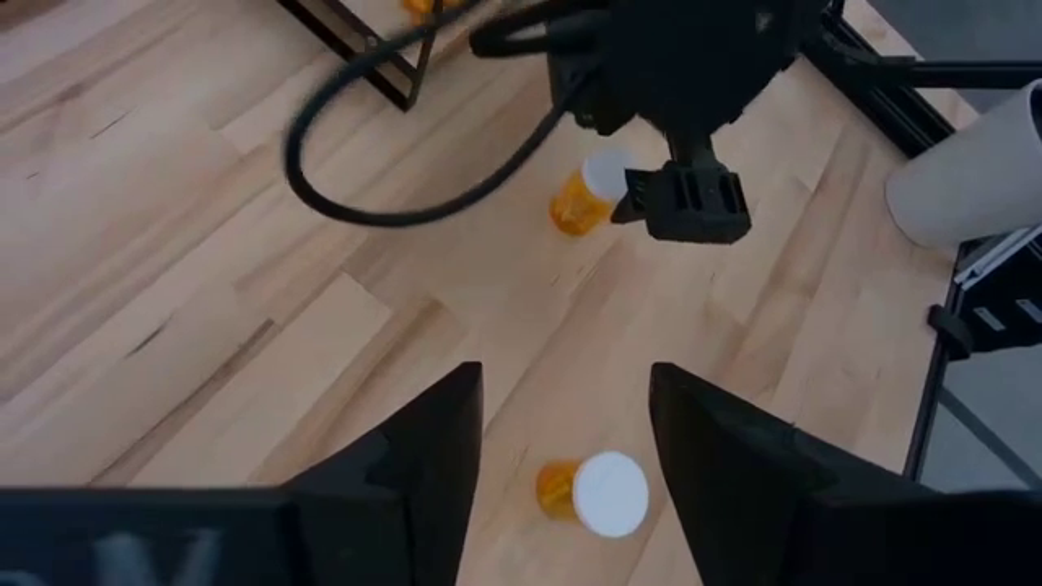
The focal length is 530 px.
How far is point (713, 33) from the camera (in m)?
0.174
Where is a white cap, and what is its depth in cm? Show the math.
Pixel: (609, 489)
Opposite edges: (610, 451), (610, 536)
Span in the image = 536 - 451 = 85 px
Actual span ≈ 4.5 cm
Distance = focal length * actual span / span in the image = 530 * 4.5 / 85 = 28.1 cm
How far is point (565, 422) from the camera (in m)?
0.365
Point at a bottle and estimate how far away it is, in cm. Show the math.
Pixel: (583, 204)
Opposite edges: (563, 230), (625, 152)
Span in the image = sqrt((625 - 563)^2 + (230 - 152)^2) = 100 px
Actual span ≈ 7.2 cm
Distance = focal length * actual span / span in the image = 530 * 7.2 / 100 = 38.2 cm
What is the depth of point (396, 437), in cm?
7.1
